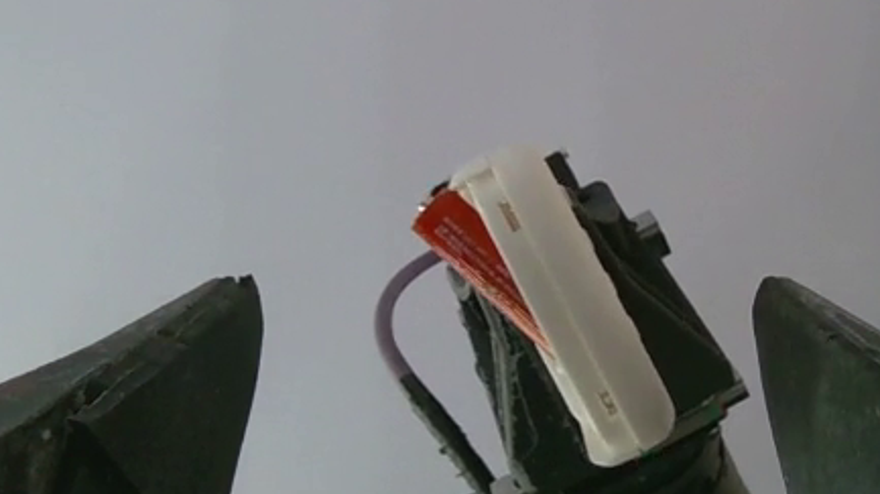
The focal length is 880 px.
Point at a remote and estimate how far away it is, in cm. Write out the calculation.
Location: (568, 307)
Edges: (468, 167), (638, 456)
Apparent span = sqrt((638 - 468)^2 + (456 - 167)^2) = 335 px
Actual span ≈ 5.1 cm
Distance from the camera = focal length * actual span / apparent span = 880 * 5.1 / 335 = 13.4 cm
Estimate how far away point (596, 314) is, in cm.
13.2
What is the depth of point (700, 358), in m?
0.24
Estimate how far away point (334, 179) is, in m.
0.70
